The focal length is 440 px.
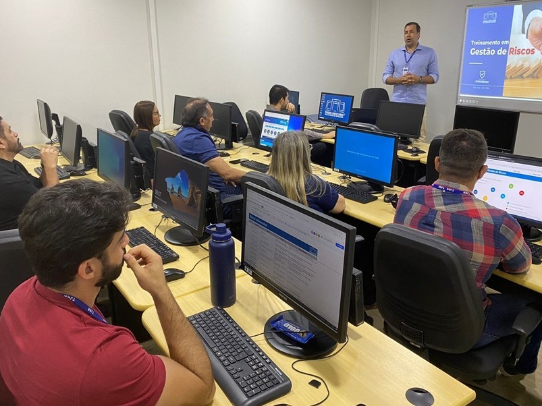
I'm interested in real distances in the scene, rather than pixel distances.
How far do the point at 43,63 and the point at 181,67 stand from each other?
158 cm

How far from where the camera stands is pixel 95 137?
5302 millimetres

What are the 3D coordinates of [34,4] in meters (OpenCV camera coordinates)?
(-2.45, -2.06, 4.54)

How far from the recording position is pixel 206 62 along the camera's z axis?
18.9 ft

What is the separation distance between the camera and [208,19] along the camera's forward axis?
563 cm

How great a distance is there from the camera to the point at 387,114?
474 centimetres

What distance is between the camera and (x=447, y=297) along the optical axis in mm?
1669

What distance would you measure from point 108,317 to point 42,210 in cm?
202

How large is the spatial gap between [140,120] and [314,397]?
343 cm

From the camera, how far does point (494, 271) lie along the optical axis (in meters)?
2.03

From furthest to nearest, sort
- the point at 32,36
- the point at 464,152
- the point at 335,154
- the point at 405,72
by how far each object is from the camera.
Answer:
1. the point at 405,72
2. the point at 32,36
3. the point at 335,154
4. the point at 464,152

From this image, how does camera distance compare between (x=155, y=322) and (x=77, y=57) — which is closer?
(x=155, y=322)

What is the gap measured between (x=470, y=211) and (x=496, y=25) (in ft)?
15.2

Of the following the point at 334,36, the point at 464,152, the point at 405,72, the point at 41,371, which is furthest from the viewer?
the point at 334,36

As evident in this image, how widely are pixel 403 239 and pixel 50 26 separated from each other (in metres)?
4.60

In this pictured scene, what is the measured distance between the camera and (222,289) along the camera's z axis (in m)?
1.64

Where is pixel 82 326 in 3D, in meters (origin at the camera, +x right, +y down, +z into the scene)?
(-0.44, 0.29, 1.02)

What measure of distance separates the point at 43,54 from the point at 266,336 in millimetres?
4516

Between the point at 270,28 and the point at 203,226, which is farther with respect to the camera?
the point at 270,28

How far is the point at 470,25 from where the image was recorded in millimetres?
5699

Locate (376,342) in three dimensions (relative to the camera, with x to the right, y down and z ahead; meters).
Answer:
(0.35, 0.47, 1.47)

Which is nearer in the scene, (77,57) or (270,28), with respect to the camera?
(77,57)

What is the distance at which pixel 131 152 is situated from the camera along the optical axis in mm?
2981
